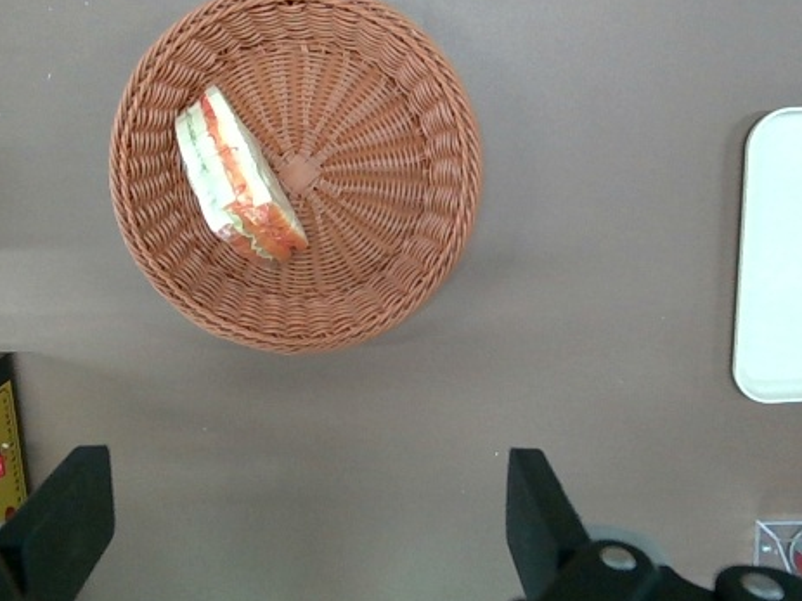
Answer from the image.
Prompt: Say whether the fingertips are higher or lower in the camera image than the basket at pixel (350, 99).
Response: lower

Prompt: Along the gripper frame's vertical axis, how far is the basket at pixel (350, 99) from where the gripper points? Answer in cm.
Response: 10.4 centimetres up

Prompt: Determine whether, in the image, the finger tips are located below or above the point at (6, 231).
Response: below

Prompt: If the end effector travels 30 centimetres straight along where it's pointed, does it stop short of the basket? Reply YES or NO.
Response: YES

